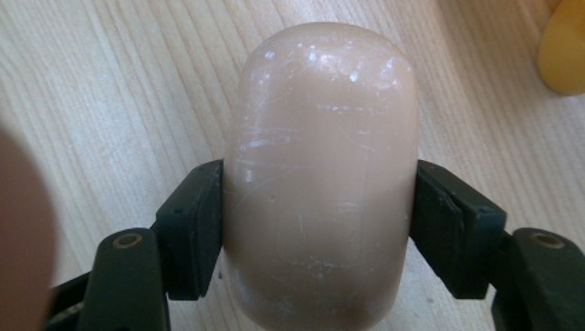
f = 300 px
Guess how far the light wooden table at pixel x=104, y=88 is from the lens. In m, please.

0.11

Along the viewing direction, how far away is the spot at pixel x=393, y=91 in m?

0.08

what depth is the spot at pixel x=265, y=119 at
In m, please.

0.08

